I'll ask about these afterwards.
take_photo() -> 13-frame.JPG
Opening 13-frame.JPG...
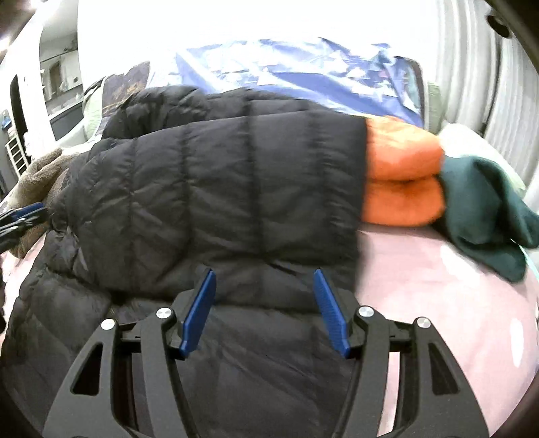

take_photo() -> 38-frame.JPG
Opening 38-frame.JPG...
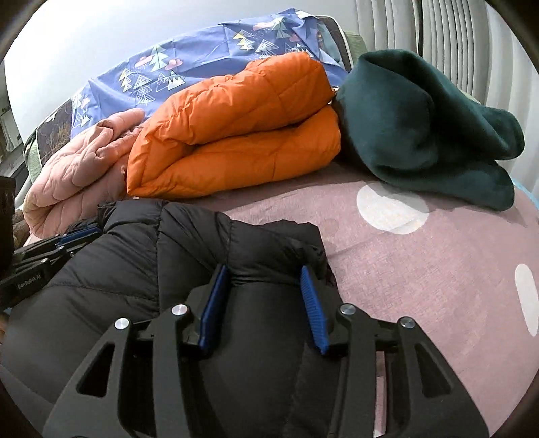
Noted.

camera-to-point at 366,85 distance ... 14.1 centimetres
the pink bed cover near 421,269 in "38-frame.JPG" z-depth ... 10.5 centimetres
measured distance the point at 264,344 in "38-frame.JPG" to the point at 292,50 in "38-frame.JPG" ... 106.8 centimetres
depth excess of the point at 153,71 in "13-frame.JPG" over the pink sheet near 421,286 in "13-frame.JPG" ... 66.6 centimetres
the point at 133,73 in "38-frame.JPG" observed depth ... 67.8 centimetres
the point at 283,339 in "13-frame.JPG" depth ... 13.3 centimetres
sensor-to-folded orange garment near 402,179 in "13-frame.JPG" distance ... 23.2 centimetres
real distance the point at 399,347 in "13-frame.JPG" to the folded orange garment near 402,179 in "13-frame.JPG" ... 24.1 centimetres
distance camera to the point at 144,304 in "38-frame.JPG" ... 9.7 centimetres
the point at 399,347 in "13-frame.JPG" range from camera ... 5.9 centimetres
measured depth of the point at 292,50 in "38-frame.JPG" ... 72.5 centimetres
